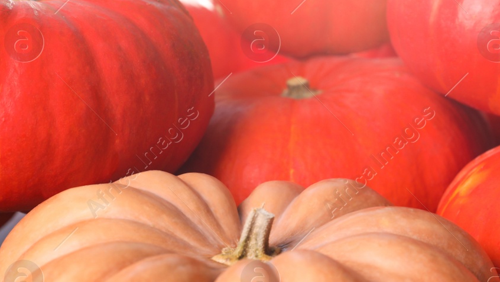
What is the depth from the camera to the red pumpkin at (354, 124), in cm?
109.6
